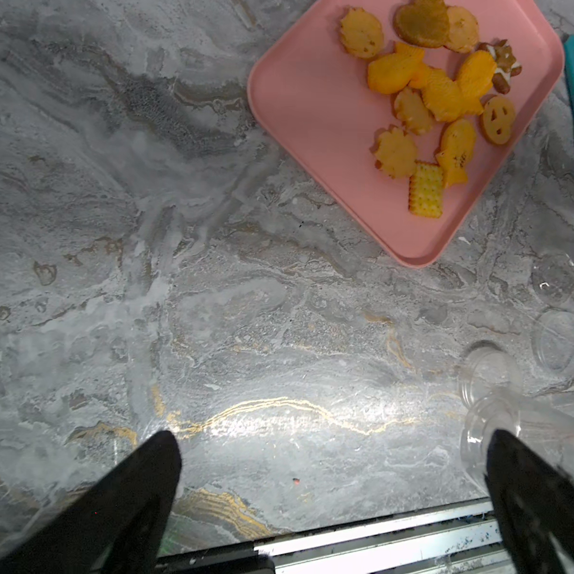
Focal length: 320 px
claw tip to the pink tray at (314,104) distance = 26.5cm
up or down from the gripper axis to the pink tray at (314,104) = up
